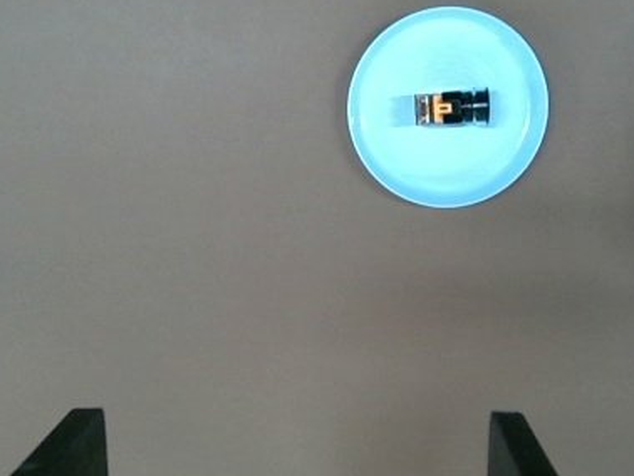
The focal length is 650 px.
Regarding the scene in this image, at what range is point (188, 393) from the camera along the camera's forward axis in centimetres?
69.4

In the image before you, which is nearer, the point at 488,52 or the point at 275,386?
the point at 488,52

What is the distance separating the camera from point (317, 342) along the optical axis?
67.1 centimetres

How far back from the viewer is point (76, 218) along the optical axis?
66.5 cm

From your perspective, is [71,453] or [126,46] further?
[126,46]

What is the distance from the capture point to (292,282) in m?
0.660

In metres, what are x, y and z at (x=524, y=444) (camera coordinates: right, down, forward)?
(0.042, 0.042, 0.133)

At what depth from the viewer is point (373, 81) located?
23.82 inches

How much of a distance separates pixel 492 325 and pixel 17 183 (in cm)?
50.0

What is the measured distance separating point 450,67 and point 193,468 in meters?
0.492

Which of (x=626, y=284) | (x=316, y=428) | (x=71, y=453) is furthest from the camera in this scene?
(x=316, y=428)

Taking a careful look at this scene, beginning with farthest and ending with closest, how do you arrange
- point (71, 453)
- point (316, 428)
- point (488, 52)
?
point (316, 428)
point (488, 52)
point (71, 453)

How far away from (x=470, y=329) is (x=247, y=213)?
0.826 ft

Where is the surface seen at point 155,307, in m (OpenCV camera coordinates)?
(-0.165, 0.071, 0.678)

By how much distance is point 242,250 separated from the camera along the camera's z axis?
65.8 cm

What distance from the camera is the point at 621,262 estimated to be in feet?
2.065

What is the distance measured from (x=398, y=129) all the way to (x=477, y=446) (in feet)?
1.109

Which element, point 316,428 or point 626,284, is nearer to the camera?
point 626,284

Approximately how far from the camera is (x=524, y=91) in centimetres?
59.4

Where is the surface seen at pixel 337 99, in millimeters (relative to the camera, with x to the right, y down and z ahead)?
(21, -134, 620)

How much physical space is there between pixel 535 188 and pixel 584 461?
11.49 inches

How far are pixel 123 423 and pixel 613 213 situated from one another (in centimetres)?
54.7

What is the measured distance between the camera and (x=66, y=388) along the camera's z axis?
704mm
